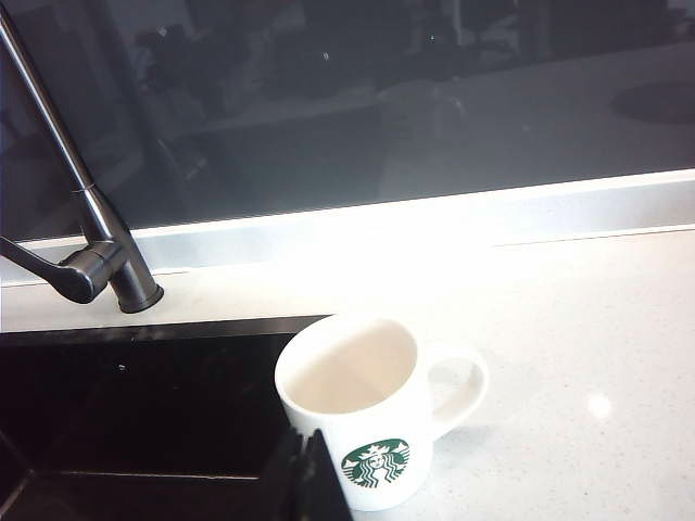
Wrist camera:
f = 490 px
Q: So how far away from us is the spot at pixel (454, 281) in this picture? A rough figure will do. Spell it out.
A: four hundred seventy-five millimetres
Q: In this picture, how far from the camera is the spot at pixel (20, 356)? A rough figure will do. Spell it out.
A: five hundred twenty millimetres
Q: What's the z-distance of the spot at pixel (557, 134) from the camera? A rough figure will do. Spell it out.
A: four hundred sixty millimetres
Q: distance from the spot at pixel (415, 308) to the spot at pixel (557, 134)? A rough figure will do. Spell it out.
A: two hundred nine millimetres
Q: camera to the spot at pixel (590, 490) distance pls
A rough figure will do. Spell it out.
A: two hundred eighty-three millimetres
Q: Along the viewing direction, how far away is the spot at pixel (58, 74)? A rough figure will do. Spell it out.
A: five hundred three millimetres
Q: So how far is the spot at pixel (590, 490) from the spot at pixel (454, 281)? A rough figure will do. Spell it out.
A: two hundred twenty-five millimetres
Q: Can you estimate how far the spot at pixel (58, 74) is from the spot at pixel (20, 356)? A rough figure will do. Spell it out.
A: two hundred ninety-five millimetres
